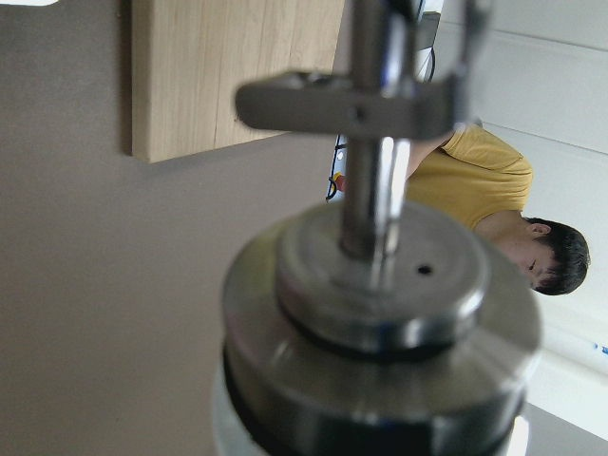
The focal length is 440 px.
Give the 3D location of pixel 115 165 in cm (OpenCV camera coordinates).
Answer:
(-12.3, -4.0, 28.5)

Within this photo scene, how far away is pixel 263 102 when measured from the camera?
113 mm

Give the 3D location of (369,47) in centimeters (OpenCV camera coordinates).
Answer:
(1.5, -4.2, 10.3)

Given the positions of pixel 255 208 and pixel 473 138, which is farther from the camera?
pixel 473 138

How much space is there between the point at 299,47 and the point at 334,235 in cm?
29.7

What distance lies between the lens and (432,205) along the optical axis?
1.38 metres

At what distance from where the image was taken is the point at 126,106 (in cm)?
27.6

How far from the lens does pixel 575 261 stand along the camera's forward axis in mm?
1140

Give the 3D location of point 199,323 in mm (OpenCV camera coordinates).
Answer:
(-106, 97, 442)

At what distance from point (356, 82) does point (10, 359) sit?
0.28 metres

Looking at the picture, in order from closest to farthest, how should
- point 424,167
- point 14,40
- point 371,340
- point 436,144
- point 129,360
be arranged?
point 371,340
point 14,40
point 129,360
point 436,144
point 424,167

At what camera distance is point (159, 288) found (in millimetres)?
368

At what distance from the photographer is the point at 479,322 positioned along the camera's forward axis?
124 mm

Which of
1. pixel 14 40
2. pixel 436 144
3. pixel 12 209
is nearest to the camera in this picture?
pixel 14 40

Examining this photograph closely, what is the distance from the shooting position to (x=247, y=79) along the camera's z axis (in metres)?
0.34

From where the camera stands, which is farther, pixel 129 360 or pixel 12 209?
pixel 129 360

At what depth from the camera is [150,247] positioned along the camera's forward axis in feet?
1.12

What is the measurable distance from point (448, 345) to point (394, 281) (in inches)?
0.86

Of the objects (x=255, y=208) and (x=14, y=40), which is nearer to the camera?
(x=14, y=40)

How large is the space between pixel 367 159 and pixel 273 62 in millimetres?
278

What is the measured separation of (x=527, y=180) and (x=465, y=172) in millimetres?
177

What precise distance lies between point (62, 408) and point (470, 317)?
1.050ft

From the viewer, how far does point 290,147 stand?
0.47 metres
